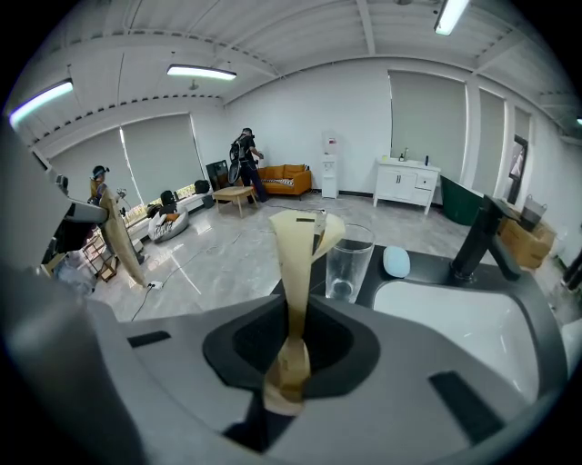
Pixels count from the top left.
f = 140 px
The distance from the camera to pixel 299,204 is two hundred fifty-six centimetres.
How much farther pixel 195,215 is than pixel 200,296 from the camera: one hundred seventy-seven centimetres.
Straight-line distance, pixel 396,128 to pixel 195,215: four hundred fifty-six centimetres.
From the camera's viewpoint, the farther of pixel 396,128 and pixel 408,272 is pixel 396,128.
